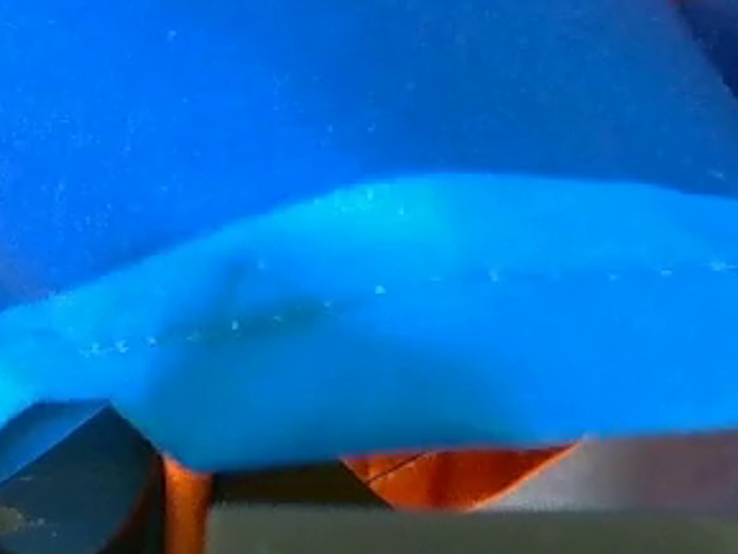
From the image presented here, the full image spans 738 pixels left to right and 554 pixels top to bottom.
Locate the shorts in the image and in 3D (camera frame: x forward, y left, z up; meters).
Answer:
(182, 37), at (0.093, 0.018, 0.023)

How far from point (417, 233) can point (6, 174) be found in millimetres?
40

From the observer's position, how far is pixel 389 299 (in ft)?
0.287

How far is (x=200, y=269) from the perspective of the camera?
0.088 metres

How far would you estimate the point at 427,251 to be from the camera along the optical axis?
88mm

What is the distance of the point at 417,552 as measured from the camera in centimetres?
3.4

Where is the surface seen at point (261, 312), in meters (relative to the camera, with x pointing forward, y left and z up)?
(0.088, 0.010, -0.003)

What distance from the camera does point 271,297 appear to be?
0.088 metres

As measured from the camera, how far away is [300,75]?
3.63 inches

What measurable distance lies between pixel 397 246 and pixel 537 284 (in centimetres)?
1.3

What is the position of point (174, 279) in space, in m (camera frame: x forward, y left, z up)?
(0.088, 0.017, 0.000)

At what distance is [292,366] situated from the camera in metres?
0.088

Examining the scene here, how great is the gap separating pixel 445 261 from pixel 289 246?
1.4cm

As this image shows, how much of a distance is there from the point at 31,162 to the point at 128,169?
1.1 cm

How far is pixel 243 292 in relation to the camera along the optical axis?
88 mm
